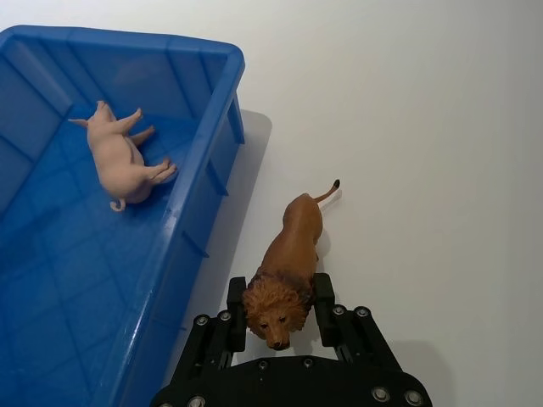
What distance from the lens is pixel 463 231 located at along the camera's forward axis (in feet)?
0.721

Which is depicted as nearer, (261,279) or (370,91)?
(261,279)

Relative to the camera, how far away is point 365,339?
0.137 meters

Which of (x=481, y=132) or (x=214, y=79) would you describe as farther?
(x=481, y=132)

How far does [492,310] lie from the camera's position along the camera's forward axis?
197 mm

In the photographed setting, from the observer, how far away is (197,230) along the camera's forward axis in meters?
0.205

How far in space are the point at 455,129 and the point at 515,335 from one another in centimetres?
14.9

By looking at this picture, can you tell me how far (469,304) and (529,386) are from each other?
0.155ft

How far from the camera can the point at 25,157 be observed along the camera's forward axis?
0.255m

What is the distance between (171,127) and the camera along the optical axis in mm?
271

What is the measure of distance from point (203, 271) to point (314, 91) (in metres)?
0.175

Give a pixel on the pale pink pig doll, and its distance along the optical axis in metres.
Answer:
(124, 158), 0.226 metres

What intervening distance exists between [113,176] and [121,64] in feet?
0.269

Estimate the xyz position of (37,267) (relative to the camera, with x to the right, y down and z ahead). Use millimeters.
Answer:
(-159, 44, 227)

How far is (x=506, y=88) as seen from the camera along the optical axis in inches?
10.68

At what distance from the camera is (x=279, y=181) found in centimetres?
24.8

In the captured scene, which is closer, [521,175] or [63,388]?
[63,388]

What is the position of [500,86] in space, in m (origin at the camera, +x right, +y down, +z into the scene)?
(0.190, -0.096, 0.273)

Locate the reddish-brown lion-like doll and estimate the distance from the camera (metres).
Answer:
[288,255], 0.174 metres

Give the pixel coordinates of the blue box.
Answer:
(204, 170)
